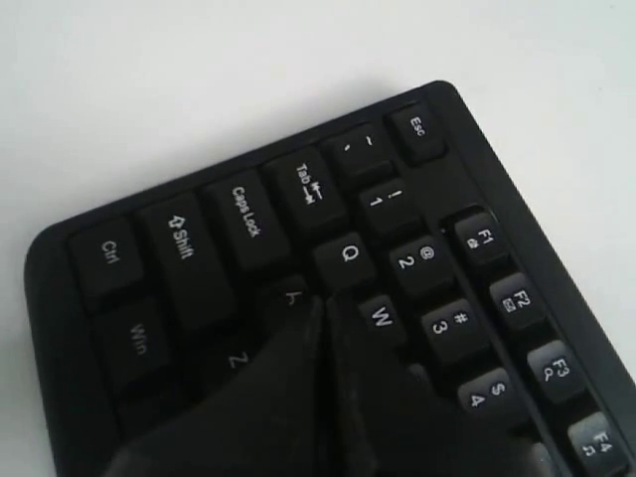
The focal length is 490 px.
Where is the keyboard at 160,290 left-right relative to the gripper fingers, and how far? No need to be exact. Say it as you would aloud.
Left by forty-two millimetres.
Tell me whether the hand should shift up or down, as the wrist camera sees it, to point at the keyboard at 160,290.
Up.
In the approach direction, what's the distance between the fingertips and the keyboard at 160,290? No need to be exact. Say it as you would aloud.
Fourteen millimetres.
